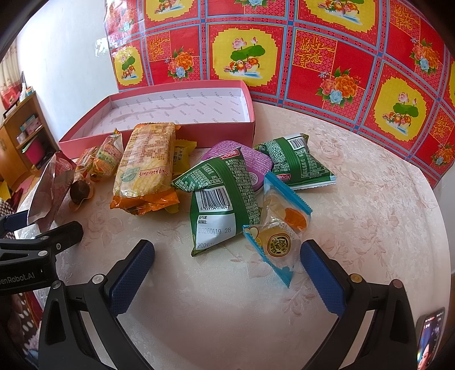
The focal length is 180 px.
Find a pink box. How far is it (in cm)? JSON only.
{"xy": [213, 111], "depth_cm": 24.3}
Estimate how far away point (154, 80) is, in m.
0.316
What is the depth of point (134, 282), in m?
0.076
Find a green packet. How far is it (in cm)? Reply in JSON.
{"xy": [223, 199], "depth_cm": 9.9}
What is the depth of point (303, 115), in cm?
25.2
